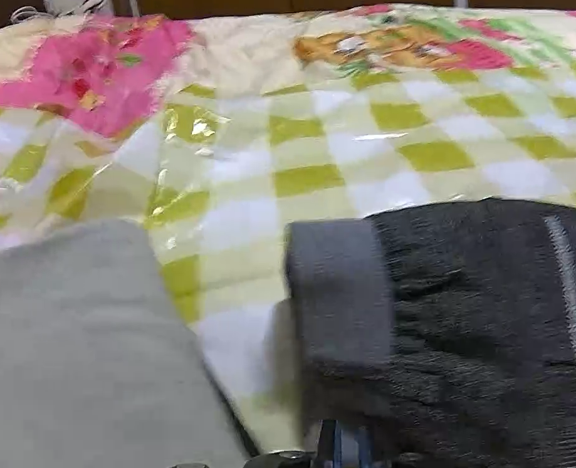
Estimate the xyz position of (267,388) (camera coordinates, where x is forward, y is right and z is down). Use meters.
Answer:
(0.230, -0.011, 0.079)

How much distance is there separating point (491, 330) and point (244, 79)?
59.7 cm

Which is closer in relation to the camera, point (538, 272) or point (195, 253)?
point (538, 272)

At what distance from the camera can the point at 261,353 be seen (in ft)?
0.810

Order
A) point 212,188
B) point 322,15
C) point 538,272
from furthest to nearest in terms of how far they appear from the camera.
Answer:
point 322,15 > point 212,188 > point 538,272

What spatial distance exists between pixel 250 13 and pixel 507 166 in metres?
2.086

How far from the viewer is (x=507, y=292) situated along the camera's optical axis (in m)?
0.202

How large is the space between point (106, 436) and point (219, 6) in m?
2.304

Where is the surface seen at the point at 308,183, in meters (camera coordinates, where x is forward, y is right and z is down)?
(0.379, 0.016, -0.042)

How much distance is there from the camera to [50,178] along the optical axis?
38.4 centimetres

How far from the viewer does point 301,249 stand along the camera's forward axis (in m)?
0.215

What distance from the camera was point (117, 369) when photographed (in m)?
0.176

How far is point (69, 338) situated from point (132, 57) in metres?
0.867

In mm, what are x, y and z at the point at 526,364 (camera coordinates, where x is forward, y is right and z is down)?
(181, 105, 56)

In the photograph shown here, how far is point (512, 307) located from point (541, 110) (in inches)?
14.33

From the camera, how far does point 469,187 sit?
1.103 ft

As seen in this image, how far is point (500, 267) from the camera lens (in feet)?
0.689

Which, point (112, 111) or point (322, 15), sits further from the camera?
point (322, 15)

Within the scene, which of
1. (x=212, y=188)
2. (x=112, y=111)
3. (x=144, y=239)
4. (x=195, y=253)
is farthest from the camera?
(x=112, y=111)

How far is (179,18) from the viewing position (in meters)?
2.111

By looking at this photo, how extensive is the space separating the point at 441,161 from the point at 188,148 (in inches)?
8.96

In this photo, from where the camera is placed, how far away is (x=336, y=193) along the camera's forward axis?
35.7 cm

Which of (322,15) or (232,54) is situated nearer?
(232,54)
